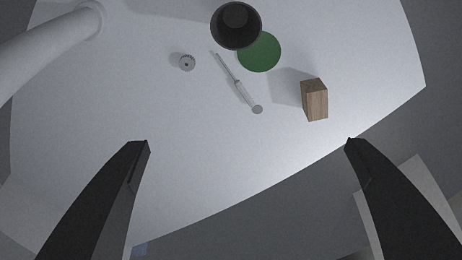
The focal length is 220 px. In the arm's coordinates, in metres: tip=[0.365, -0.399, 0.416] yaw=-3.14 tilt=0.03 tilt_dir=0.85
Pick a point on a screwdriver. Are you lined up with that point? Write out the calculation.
Screwdriver: pixel (239, 86)
Where the gripper would land: (237, 16)
Gap right in the picture ≈ 0.006 m
Gap up in the picture ≈ -0.144 m
Picture right, in the arm's axes = (cos(yaw), sin(yaw)) = (cos(-3.14), sin(-3.14)) = (-1.000, -0.002)
Picture up, in the arm's axes = (-sin(yaw), cos(yaw)) = (0.002, -1.000)
Move = gap right * picture right + gap up * picture up = 0.006 * (-1.000, -0.002) + (-0.144) * (0.002, -1.000) = (-0.006, 0.144) m
Goal = tip + move = (0.365, -0.399) + (-0.006, 0.144) = (0.359, -0.255) m
Length of the move = sqrt((-0.006)^2 + 0.144^2) = 0.144 m
Lined up (within 0.02 m)? 0.144 >= 0.02, so no
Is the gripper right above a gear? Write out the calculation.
Gear: pixel (185, 61)
Where the gripper would land: (237, 16)
Gap right in the picture ≈ -0.104 m
Gap up in the picture ≈ -0.087 m
Picture right, in the arm's axes = (cos(yaw), sin(yaw)) = (cos(-3.14), sin(-3.14)) = (-1.000, -0.002)
Picture up, in the arm's axes = (-sin(yaw), cos(yaw)) = (0.002, -1.000)
Move = gap right * picture right + gap up * picture up = -0.104 * (-1.000, -0.002) + (-0.087) * (0.002, -1.000) = (0.104, 0.087) m
Goal = tip + move = (0.365, -0.399) + (0.104, 0.087) = (0.469, -0.312) m
Length of the move = sqrt(0.104^2 + 0.087^2) = 0.136 m
Lined up (within 0.02 m)? 0.136 >= 0.02, so no
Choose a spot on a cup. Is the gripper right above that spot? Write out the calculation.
Cup: pixel (236, 26)
Where the gripper would land: (237, 16)
Gap right in the picture ≈ -0.002 m
Gap up in the picture ≈ -0.019 m
Picture right, in the arm's axes = (cos(yaw), sin(yaw)) = (cos(-3.14), sin(-3.14)) = (-1.000, -0.002)
Picture up, in the arm's axes = (-sin(yaw), cos(yaw)) = (0.002, -1.000)
Move = gap right * picture right + gap up * picture up = -0.002 * (-1.000, -0.002) + (-0.019) * (0.002, -1.000) = (0.002, 0.019) m
Goal = tip + move = (0.365, -0.399) + (0.002, 0.019) = (0.367, -0.380) m
Length of the move = sqrt(0.002^2 + 0.019^2) = 0.019 m
Lined up (within 0.02 m)? 0.019 < 0.02, so yes
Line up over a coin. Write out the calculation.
Coin: pixel (257, 109)
Where the gripper would land: (237, 16)
Gap right in the picture ≈ 0.050 m
Gap up in the picture ≈ -0.211 m
Picture right, in the arm's axes = (cos(yaw), sin(yaw)) = (cos(-3.14), sin(-3.14)) = (-1.000, -0.002)
Picture up, in the arm's axes = (-sin(yaw), cos(yaw)) = (0.002, -1.000)
Move = gap right * picture right + gap up * picture up = 0.050 * (-1.000, -0.002) + (-0.211) * (0.002, -1.000) = (-0.050, 0.211) m
Goal = tip + move = (0.365, -0.399) + (-0.050, 0.211) = (0.315, -0.188) m
Length of the move = sqrt((-0.050)^2 + 0.211^2) = 0.217 m
Already lined up (within 0.02 m)? 0.217 >= 0.02, so no
